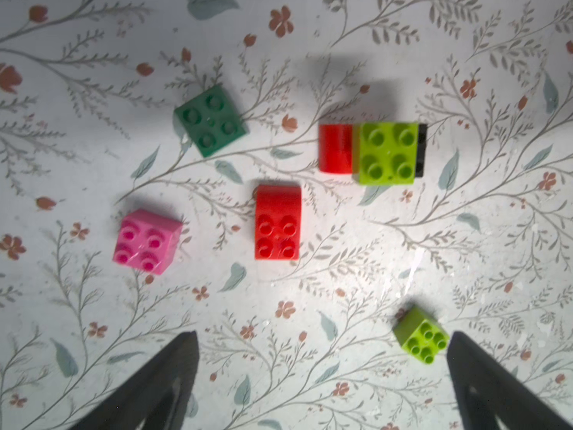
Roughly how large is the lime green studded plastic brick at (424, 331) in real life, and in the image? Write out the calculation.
Physical size ~ 3.2 cm
Edge pixels: (407, 352), (434, 321)
Size in the image = sqrt((434 - 407)**2 + (352 - 321)**2) = 41 px
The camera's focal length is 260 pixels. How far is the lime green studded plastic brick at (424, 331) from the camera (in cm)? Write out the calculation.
Depth = focal length * physical size / size in the image = 260 * 3.2 / 41 = 20.3 cm
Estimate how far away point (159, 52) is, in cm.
16.5
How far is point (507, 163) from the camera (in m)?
0.211
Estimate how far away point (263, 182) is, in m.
0.191
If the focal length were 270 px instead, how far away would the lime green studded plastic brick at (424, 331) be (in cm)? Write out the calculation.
Depth = focal length * physical size / size in the image = 270 * 3.2 / 41 = 21.1 cm
